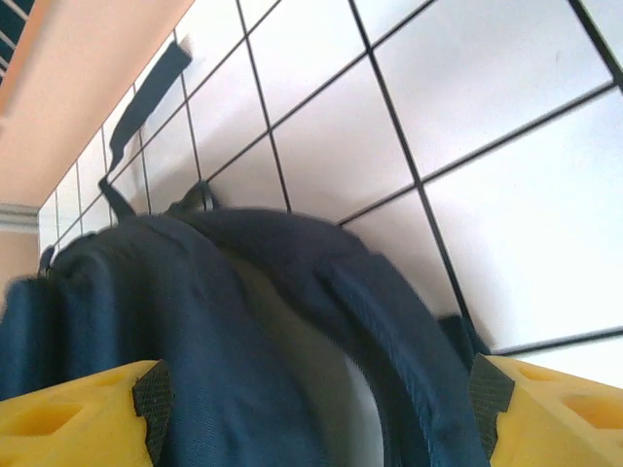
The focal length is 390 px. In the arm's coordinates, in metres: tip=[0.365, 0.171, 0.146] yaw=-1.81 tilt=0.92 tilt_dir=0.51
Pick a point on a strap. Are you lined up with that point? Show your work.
Strap: pixel (389, 321)
Where the gripper would land if it went straight down: (496, 335)
Offset right in the image ≈ -0.033 m
Offset up in the image ≈ 0.008 m
Image right, in the arm's axes = (cos(yaw), sin(yaw)) = (cos(-1.81), sin(-1.81)) = (-0.237, -0.972)
Image up, in the arm's axes = (-sin(yaw), cos(yaw)) = (0.972, -0.237)
Move = offset right · image right + offset up · image up = -0.033 · (-0.237, -0.972) + 0.008 · (0.972, -0.237) = (0.016, 0.030) m
New position = tip + move = (0.365, 0.171) + (0.016, 0.030) = (0.381, 0.201) m
Length of the move = √(0.016² + 0.030²) = 0.034 m
Lined up (within 0.02 m)? 0.034 ≥ 0.02, so no
